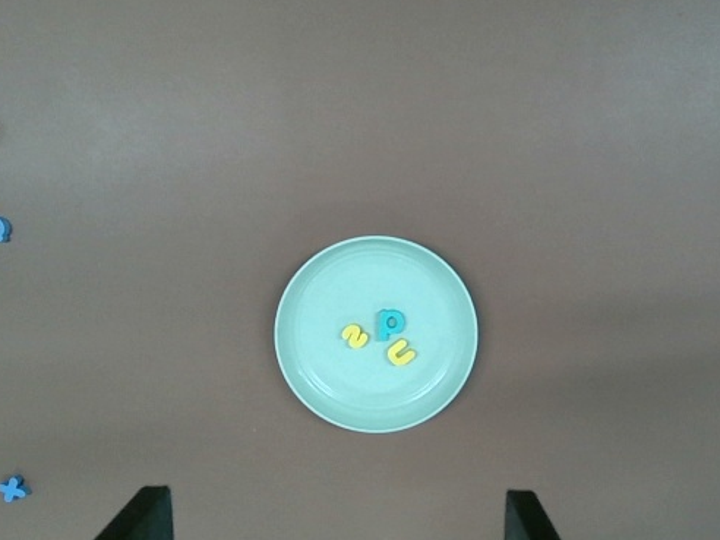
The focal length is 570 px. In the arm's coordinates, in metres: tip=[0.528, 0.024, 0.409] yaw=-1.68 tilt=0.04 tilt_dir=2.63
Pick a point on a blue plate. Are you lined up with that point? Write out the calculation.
Blue plate: pixel (382, 286)
Spot straight below the gripper: (372, 294)
Gap right in the image ≈ 0.009 m
Gap up in the image ≈ 0.008 m
Image right, in the arm's axes = (cos(yaw), sin(yaw)) = (cos(-1.68), sin(-1.68)) = (-0.109, -0.994)
Image up, in the arm's axes = (-sin(yaw), cos(yaw)) = (0.994, -0.109)
Move = gap right * image right + gap up * image up = 0.009 * (-0.109, -0.994) + 0.008 * (0.994, -0.109) = (0.007, -0.010) m
Target = tip + move = (0.528, 0.024) + (0.007, -0.010) = (0.535, 0.014) m
Distance to move = sqrt(0.007^2 + (-0.010)^2) = 0.012 m
Lined up (within 0.02 m)? 0.012 < 0.02, so yes
